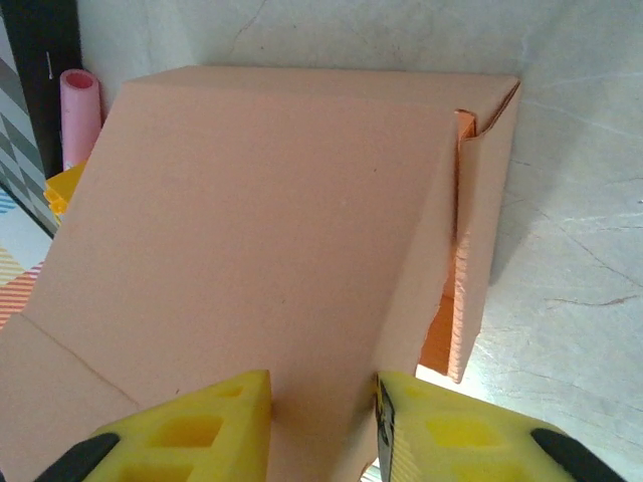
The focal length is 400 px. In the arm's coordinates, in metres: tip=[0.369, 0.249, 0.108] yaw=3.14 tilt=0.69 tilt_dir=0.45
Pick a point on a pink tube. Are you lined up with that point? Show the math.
Pink tube: at (81, 110)
Where the gripper would land if it went straight down: (323, 391)
Error right in the image ~ -0.255 m
Error up in the image ~ -0.020 m (as if seen from straight overhead; perspective puts the point's pixel above the landing spot)
Image right, in the arm's axes = (cos(yaw), sin(yaw)) = (cos(3.14), sin(3.14)) = (-1.000, 0.002)
Image up, in the arm's axes = (-sin(yaw), cos(yaw)) = (-0.002, -1.000)
Move = error right * image right + error up * image up = -0.255 * (-1.000, 0.002) + (-0.020) * (-0.002, -1.000) = (0.255, 0.019) m
Target = tip + move = (0.369, 0.249) + (0.255, 0.019) = (0.624, 0.268) m
Length of the move = sqrt(0.255**2 + 0.019**2) = 0.256 m
Lined up (within 0.02 m)? 0.256 >= 0.02, so no
